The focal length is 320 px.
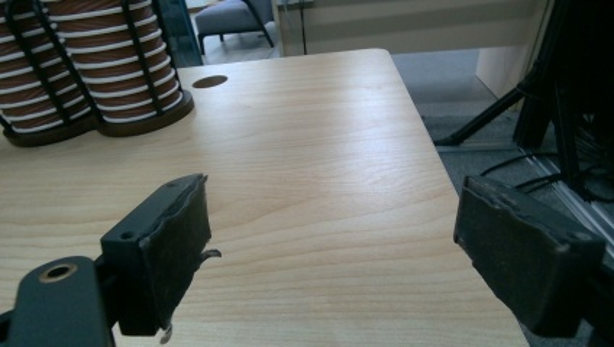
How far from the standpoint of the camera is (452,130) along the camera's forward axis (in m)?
1.569

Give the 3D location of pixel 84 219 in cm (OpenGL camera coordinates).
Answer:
(-15.3, -3.1, -21.6)

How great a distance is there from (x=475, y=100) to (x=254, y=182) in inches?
77.14

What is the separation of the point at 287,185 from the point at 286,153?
4.3cm

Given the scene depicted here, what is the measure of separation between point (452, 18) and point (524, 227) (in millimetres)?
1687

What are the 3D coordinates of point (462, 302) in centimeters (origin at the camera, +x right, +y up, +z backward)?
(6.8, -5.6, -13.5)

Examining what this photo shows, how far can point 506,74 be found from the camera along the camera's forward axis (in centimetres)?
170.9

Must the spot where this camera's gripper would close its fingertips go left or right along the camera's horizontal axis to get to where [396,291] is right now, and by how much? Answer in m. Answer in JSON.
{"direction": "right", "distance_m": 0.032}

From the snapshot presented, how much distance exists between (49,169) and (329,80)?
0.989 feet

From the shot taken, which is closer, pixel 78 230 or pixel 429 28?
pixel 78 230

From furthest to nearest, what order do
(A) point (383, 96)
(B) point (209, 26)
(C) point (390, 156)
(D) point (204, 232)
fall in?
(B) point (209, 26)
(A) point (383, 96)
(C) point (390, 156)
(D) point (204, 232)

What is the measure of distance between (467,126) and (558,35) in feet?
1.433

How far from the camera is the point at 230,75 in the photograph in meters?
0.448

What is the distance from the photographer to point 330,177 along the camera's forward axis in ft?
0.726

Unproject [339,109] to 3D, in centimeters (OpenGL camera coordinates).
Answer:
(3.4, 6.4, -31.0)

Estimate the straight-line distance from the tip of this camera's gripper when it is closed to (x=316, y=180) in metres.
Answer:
0.108

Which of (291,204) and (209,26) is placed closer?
(291,204)

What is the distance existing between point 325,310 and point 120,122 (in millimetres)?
286

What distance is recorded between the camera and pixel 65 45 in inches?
11.23

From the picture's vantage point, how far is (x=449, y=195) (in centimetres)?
19.0

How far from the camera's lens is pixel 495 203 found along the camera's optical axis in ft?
0.255

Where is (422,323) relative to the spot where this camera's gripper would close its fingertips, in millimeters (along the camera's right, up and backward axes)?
(39, -54, -18)

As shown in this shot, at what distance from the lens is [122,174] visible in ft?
0.852

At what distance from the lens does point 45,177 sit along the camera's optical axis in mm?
276

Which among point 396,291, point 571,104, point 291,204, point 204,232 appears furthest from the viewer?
point 571,104

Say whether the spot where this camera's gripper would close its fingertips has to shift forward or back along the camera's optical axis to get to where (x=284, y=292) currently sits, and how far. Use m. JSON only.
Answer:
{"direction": "forward", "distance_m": 0.038}

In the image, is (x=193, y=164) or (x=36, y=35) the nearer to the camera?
(x=193, y=164)
